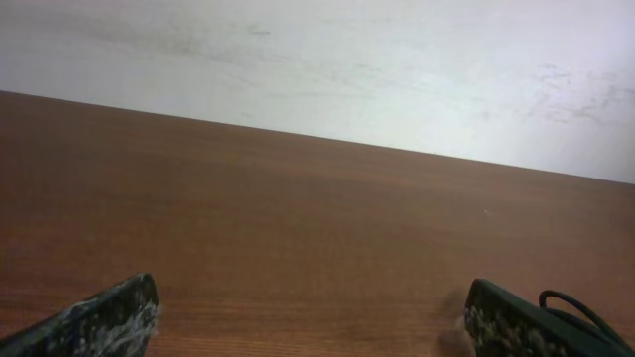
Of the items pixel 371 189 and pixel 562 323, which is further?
pixel 371 189

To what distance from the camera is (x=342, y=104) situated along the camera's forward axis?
0.603 meters

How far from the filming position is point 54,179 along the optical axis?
0.380m

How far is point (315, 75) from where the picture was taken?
57.3 centimetres

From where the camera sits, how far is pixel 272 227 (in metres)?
0.381

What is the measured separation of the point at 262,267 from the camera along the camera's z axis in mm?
325

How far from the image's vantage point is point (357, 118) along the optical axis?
619 mm

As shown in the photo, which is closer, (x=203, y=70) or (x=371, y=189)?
(x=371, y=189)

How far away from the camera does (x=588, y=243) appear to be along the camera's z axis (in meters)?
0.478

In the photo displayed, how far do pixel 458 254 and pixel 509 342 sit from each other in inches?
13.88

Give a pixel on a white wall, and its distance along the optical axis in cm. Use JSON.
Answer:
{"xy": [317, 59], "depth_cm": 56.0}

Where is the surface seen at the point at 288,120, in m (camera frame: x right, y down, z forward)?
(-0.057, -0.112, 0.613)

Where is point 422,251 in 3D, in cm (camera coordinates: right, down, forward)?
(12.7, 8.8, 39.3)

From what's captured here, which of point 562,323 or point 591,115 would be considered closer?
point 562,323

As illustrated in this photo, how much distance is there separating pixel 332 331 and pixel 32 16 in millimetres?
643

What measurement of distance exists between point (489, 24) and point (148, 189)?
0.593 meters

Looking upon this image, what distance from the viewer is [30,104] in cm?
52.9

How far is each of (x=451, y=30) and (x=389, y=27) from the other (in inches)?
4.29
